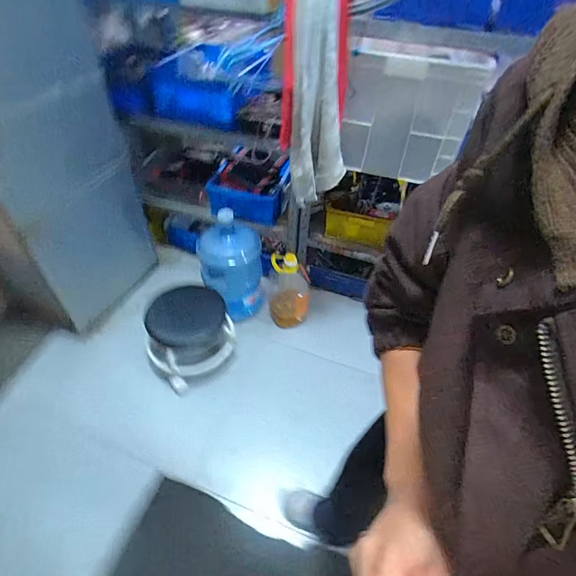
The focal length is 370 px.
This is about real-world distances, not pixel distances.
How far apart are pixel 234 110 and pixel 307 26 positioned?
17.93 inches

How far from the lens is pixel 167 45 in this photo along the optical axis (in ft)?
5.214

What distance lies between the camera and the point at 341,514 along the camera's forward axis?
1.061 metres

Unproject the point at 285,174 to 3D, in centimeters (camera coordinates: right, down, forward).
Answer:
(-1.2, -48.1, 156.1)

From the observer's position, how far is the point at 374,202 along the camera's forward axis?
143.4 centimetres

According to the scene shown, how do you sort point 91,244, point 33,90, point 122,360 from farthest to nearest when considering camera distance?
point 91,244 > point 122,360 > point 33,90

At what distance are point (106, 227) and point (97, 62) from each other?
0.683m

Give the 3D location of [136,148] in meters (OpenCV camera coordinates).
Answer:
(-0.587, -0.540, 1.432)

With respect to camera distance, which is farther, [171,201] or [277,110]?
[171,201]

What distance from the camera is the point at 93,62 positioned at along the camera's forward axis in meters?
1.078

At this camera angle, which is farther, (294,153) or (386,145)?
(386,145)

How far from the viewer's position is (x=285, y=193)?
150.6cm

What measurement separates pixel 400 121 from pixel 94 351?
4.408 ft

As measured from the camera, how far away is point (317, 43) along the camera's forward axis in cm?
86.8

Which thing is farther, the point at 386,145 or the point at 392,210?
the point at 392,210

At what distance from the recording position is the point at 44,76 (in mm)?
1103

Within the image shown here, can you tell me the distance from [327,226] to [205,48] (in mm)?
775

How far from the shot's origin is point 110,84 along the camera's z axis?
1162 mm

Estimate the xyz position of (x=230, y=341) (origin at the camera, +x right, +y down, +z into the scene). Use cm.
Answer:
(-21.2, 19.8, 137.5)

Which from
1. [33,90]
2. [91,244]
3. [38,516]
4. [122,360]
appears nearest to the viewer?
[38,516]

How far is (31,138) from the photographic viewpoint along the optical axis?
125.0 centimetres

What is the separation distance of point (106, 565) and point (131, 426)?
37.0cm

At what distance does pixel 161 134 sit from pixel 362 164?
0.781 meters
